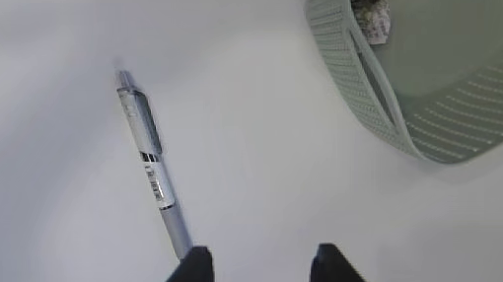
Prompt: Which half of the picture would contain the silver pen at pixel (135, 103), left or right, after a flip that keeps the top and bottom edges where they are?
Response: right

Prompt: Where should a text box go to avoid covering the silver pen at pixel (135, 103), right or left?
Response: right

